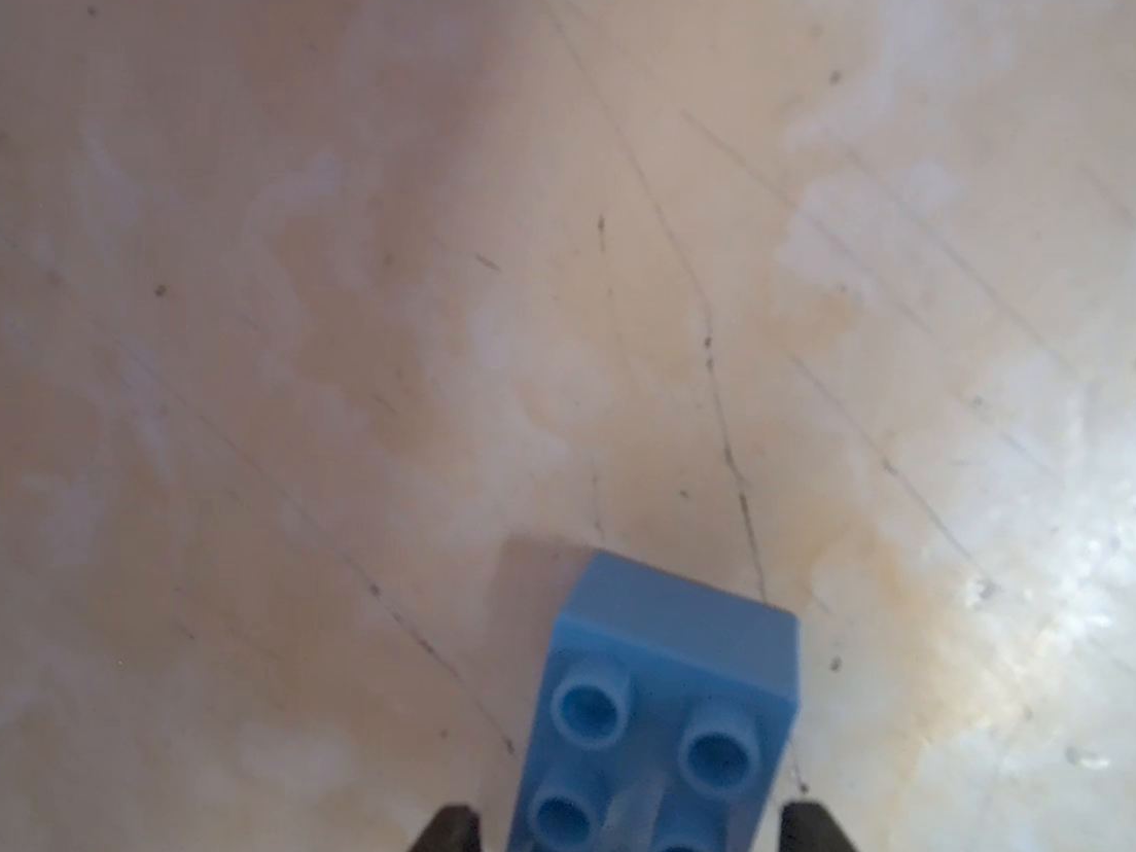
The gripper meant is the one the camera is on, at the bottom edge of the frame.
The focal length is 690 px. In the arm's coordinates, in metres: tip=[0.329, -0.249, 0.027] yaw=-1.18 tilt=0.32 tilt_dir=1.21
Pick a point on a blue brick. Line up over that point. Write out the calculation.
Blue brick: at (642, 802)
Where the gripper would land: (626, 843)
Error right in the picture ≈ 0.003 m
Error up in the picture ≈ 0.010 m
Picture right, in the arm's axes = (cos(yaw), sin(yaw)) = (cos(-1.18), sin(-1.18)) = (0.381, -0.925)
Picture up, in the arm's axes = (-sin(yaw), cos(yaw)) = (0.925, 0.381)
Move = error right × picture right + error up × picture up = 0.003 × (0.381, -0.925) + 0.010 × (0.925, 0.381) = (0.010, 0.001) m
Goal = tip + move = (0.329, -0.249) + (0.010, 0.001) = (0.339, -0.248) m
Distance to move = √(0.010² + 0.001²) = 0.010 m
Lined up before moving (within 0.02 m)? 0.010 < 0.02, so yes
